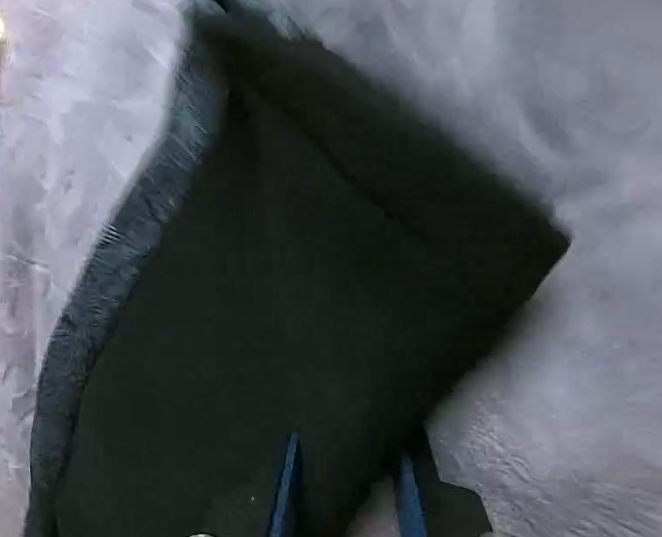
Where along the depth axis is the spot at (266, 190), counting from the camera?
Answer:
about 15.0 cm
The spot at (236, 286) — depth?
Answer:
about 15.6 cm
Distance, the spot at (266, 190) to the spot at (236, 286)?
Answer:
about 2.9 cm
